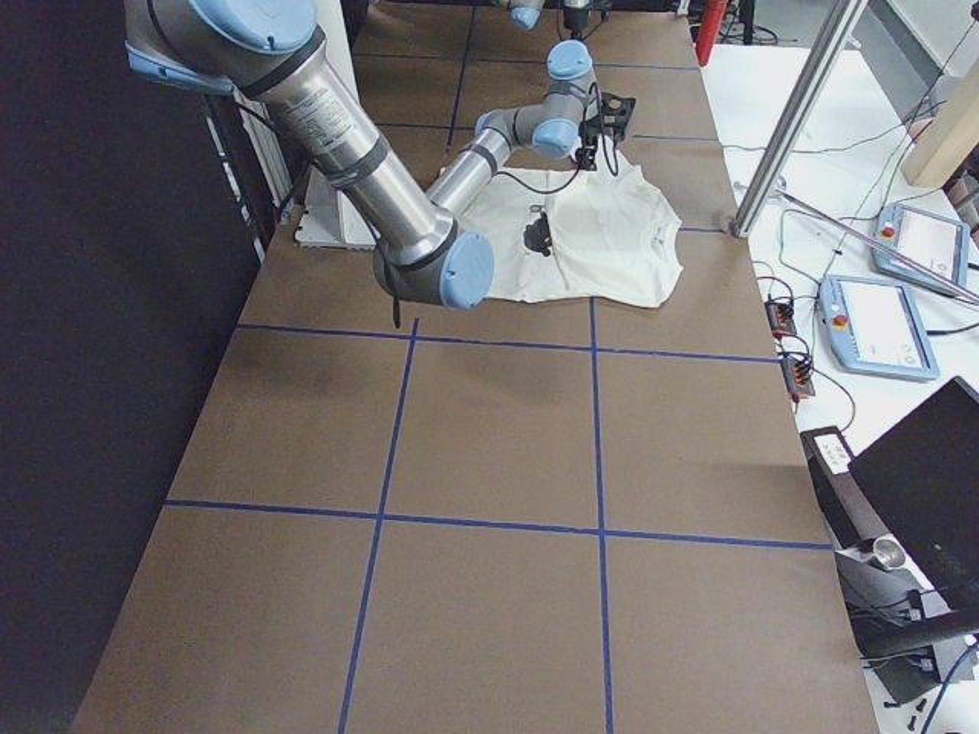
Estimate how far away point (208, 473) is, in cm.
106.6
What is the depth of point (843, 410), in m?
1.267
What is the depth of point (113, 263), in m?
0.906
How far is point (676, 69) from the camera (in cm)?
192.5
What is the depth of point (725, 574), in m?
0.967
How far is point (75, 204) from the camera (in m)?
0.818
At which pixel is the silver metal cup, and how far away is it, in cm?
(884, 552), 106.6 cm
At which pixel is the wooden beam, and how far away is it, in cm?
(950, 135), 158.6 cm
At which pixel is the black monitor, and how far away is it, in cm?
(920, 477), 87.5 cm
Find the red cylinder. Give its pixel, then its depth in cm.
(705, 40), 204.6 cm
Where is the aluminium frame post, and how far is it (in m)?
(832, 48), 1.042 m
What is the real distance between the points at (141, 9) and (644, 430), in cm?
100.2
